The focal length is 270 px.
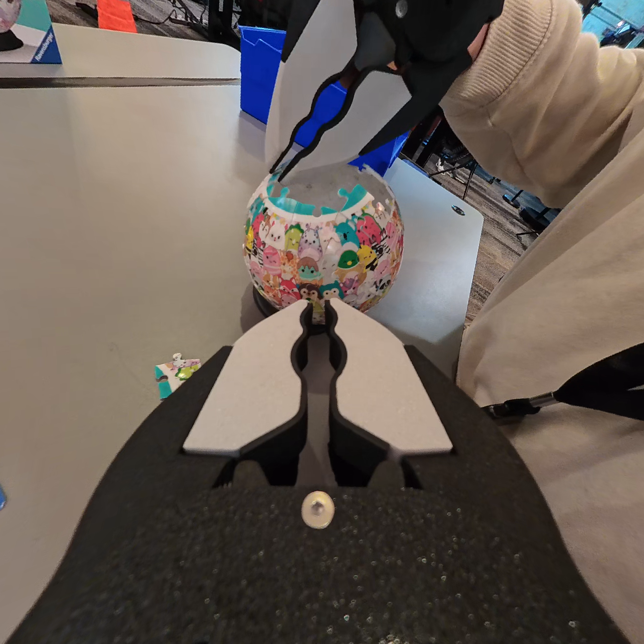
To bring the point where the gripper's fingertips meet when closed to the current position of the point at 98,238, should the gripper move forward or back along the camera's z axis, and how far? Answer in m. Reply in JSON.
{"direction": "forward", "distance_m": 0.088}

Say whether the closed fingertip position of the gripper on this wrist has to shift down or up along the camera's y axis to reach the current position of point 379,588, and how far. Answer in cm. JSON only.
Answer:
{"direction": "down", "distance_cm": 5.0}

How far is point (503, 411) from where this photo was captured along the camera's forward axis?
0.582 ft

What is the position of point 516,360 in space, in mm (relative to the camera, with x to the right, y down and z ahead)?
(145, 29, 202)

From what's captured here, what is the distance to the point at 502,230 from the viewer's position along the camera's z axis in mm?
2682

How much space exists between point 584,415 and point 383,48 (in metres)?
0.236

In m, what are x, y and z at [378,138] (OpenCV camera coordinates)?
(0.034, -0.112, 0.166)

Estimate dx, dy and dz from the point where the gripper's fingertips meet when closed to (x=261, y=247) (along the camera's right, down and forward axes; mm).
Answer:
(-38, -39, 32)

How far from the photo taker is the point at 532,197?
385.7 centimetres

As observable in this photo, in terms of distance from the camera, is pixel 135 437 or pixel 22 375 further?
pixel 22 375

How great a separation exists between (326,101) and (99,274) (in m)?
0.413

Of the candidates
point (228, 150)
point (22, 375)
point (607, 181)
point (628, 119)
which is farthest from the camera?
point (228, 150)

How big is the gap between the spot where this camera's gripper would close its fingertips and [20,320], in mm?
198

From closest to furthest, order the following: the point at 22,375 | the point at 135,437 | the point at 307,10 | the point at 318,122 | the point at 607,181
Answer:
the point at 135,437, the point at 307,10, the point at 22,375, the point at 607,181, the point at 318,122

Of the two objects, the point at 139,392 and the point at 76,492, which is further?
the point at 139,392

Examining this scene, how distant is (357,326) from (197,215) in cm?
26.4

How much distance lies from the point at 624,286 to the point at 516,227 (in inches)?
136.69

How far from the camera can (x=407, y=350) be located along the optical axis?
9.3cm

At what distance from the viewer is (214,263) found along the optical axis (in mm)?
262

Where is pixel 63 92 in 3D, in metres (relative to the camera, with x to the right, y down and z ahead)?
(-0.312, -0.278, 0.327)

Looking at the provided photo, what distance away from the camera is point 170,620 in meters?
0.038

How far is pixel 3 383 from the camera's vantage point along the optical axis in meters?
0.155

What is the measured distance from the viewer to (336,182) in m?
0.168

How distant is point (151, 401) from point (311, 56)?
0.222 m

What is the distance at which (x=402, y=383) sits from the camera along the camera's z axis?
80mm

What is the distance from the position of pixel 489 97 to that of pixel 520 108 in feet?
0.105

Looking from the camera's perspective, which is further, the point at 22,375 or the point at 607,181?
the point at 607,181
